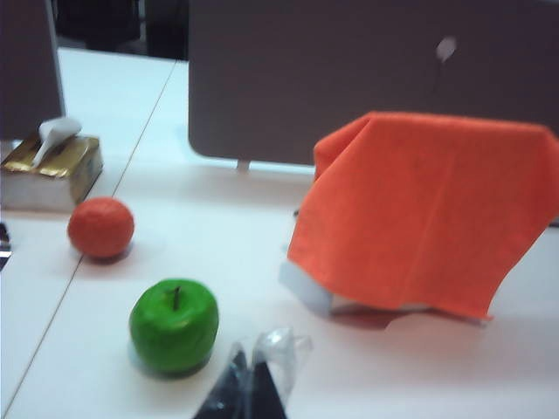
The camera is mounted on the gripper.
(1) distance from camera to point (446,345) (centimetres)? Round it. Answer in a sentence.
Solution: From the viewpoint of this photo, point (446,345) is 45 cm away.
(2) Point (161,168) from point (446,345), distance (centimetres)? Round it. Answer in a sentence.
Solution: Between point (161,168) and point (446,345), the distance is 53 cm.
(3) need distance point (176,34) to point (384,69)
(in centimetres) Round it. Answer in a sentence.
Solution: The vector from point (176,34) to point (384,69) has a length of 327 cm.
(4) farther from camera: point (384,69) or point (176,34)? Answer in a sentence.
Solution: Looking at point (384,69) and point (176,34), the one further back is point (176,34).
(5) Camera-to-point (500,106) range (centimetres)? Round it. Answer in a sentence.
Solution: The scene depth at point (500,106) is 72 cm.
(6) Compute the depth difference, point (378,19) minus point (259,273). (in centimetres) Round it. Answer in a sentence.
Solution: The depth offset of point (378,19) relative to point (259,273) is 11 cm.
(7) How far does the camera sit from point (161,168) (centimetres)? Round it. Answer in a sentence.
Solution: The distance between the camera and point (161,168) comes out to 70 cm.
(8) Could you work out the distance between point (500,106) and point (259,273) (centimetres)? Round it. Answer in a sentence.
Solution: A straight line from point (500,106) to point (259,273) would be 54 cm long.
